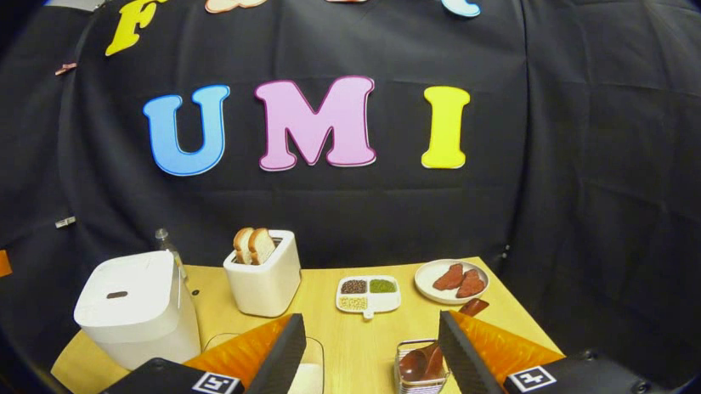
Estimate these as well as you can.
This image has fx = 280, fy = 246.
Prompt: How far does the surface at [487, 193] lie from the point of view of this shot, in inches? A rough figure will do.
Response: 36 in from the camera.

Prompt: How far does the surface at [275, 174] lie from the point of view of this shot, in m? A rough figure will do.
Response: Looks like 0.81 m.

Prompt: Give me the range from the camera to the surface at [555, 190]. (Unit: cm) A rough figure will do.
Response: Approximately 77 cm.

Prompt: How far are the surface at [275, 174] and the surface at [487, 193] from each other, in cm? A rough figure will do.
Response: Just about 75 cm.

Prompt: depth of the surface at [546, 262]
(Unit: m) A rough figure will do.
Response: The depth is 0.79 m.

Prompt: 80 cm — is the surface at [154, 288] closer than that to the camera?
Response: Yes.

